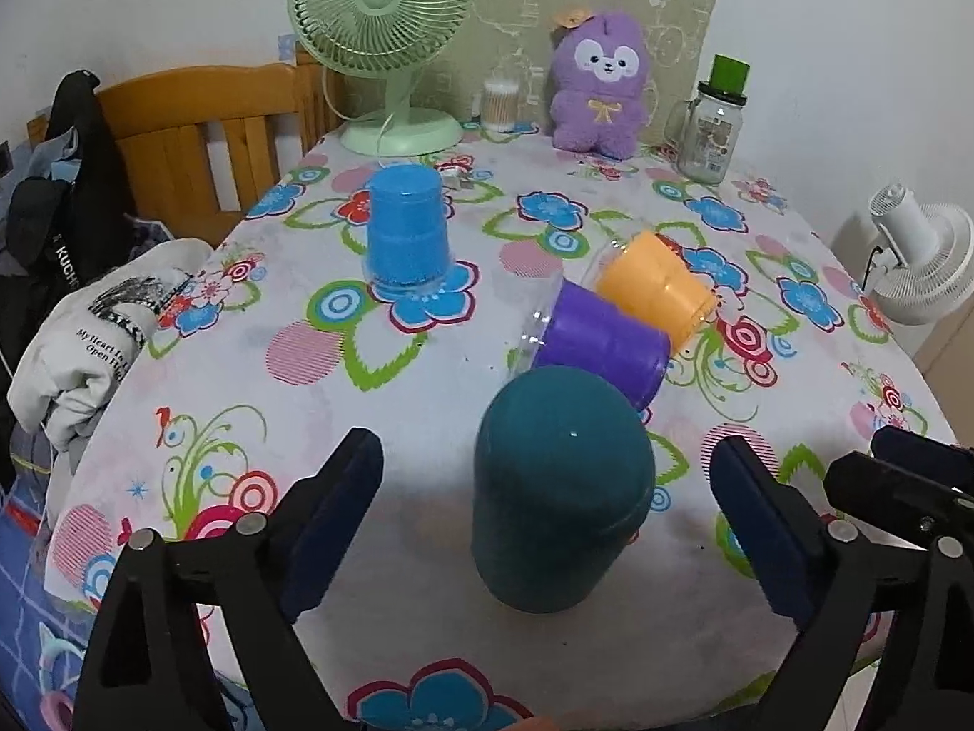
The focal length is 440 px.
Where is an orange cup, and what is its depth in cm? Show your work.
Pixel: (647, 282)
Endpoints: (616, 255), (699, 325)
Apparent size = sqrt((699 - 616)**2 + (325 - 255)**2) = 109 px
Actual size ~ 7.1 cm
Distance = focal length * actual size / apparent size = 440 * 7.1 / 109 = 28.7 cm
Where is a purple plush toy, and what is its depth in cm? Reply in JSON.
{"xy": [600, 66], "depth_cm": 53.1}
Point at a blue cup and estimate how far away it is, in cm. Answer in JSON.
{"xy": [409, 256], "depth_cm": 30.3}
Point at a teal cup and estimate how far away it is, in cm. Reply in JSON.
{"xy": [564, 456], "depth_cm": 11.6}
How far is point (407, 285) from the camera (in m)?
0.316
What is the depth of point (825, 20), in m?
0.520
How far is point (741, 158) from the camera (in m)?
0.709
